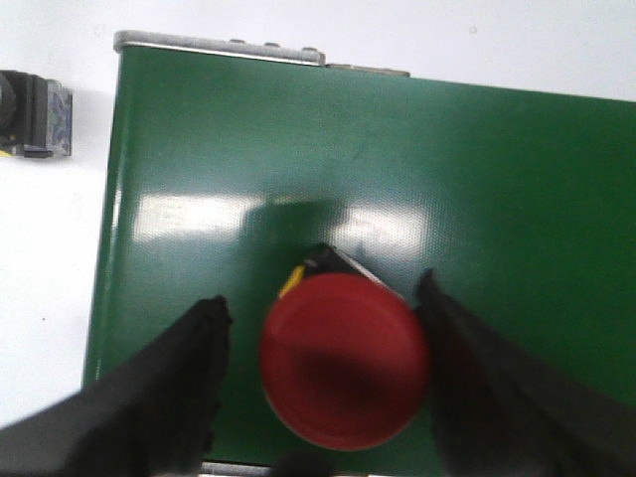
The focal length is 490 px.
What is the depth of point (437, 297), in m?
0.119
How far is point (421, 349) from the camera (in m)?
0.111
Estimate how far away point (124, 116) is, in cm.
18.4
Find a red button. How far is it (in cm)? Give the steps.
Position in the image: (345, 372)
Endpoints: (344, 274), (344, 449)
Size in the image = 449 − 274 = 175 px
Real size ≈ 3.8 cm
Distance = focal length × real size / size in the image = 490 × 3.8 / 175 = 10.6 cm
